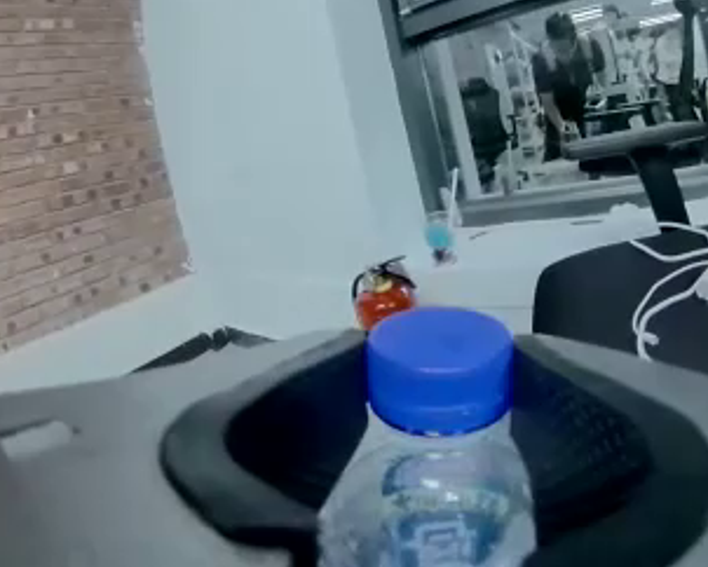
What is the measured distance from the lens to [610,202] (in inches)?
29.34

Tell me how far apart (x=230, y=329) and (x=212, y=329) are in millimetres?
124

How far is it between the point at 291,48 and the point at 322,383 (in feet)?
3.100

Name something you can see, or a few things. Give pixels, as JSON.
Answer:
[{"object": "bottle", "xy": [434, 549]}]

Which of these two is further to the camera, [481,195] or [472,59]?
[481,195]

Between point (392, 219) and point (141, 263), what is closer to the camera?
point (392, 219)

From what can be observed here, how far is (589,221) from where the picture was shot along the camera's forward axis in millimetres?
764

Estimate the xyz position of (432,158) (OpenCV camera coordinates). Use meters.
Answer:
(0.232, -0.374, 1.008)

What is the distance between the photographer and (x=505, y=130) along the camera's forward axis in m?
0.892

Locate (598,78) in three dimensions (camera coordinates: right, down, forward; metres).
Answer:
(0.637, -0.507, 0.666)

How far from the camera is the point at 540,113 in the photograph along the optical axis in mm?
809

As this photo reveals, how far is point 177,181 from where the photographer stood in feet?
4.815

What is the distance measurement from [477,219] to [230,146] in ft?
2.724

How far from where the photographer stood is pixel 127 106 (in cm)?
132.4

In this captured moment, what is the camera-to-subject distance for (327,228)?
97.9cm

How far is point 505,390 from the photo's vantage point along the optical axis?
10.3 centimetres

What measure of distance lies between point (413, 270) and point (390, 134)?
14.68 inches
